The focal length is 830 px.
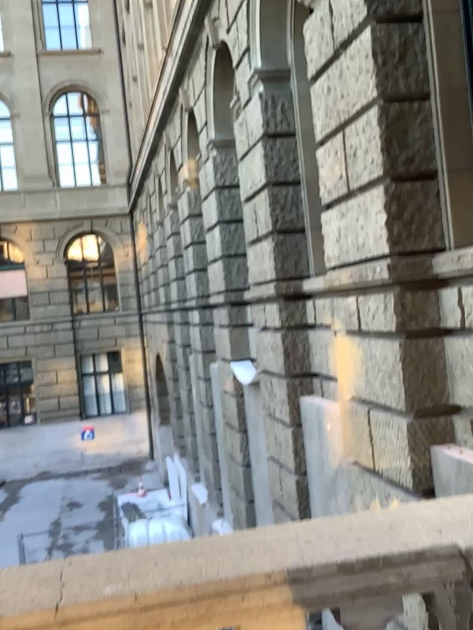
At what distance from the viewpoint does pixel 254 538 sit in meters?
1.89

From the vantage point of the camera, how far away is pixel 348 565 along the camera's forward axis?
181cm

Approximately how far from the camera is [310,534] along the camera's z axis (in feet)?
6.24

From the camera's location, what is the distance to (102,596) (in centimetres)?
174

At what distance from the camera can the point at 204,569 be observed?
1789 millimetres

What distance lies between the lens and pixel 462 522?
1.91 meters
